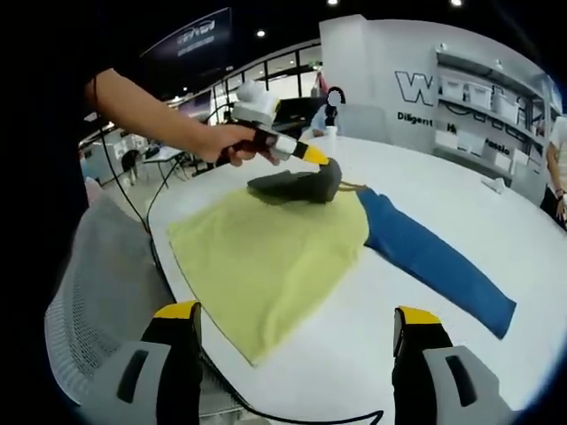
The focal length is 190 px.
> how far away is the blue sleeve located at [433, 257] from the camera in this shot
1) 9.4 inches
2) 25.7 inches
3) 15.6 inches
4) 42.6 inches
1) 9.4 inches
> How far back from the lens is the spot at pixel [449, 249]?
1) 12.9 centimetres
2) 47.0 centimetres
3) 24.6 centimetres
3) 24.6 centimetres
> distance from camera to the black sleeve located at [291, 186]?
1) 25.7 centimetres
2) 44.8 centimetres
2) 44.8 centimetres
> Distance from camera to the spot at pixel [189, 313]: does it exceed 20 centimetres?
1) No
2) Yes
1) No
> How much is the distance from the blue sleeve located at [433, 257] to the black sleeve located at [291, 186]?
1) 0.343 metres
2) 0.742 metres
1) 0.343 metres
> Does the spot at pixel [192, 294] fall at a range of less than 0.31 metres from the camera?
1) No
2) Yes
2) Yes
